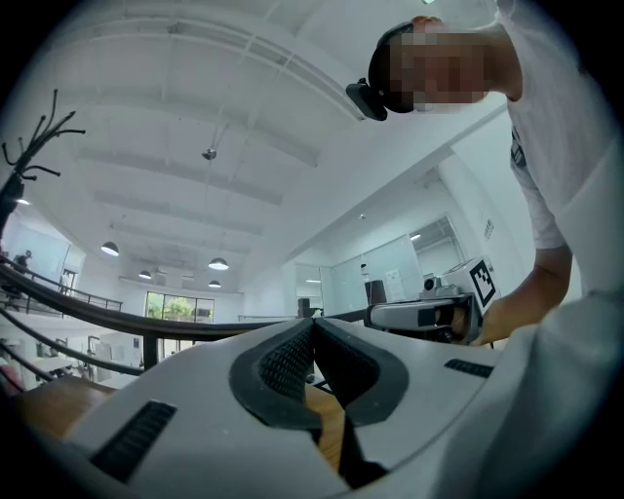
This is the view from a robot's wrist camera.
### distance camera the spot at pixel (353, 141)
Report lengths in meters. Number only.
2.21

### Which is the closer of the two, the spot at pixel (353, 192) or the spot at pixel (282, 217)?
spot at pixel (353, 192)

### Which is the far one, the spot at pixel (336, 264) or the spot at pixel (359, 288)?
spot at pixel (336, 264)

